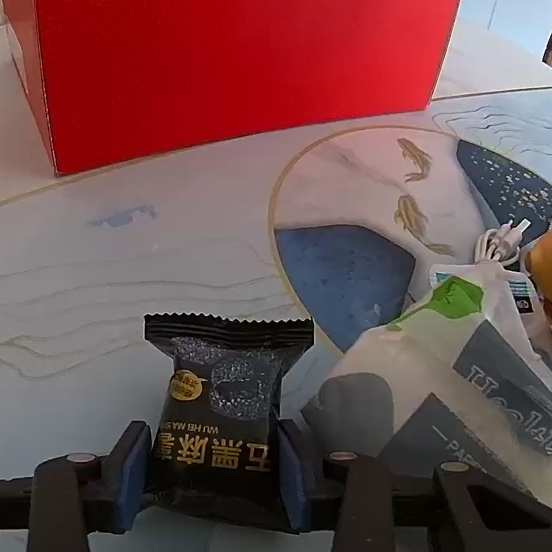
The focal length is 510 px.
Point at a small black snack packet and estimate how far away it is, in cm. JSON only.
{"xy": [214, 449], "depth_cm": 13.1}
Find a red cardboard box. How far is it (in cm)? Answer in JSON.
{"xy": [153, 35], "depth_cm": 21.9}
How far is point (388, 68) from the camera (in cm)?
29.5
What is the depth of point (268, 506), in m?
0.13
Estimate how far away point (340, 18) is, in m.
0.25
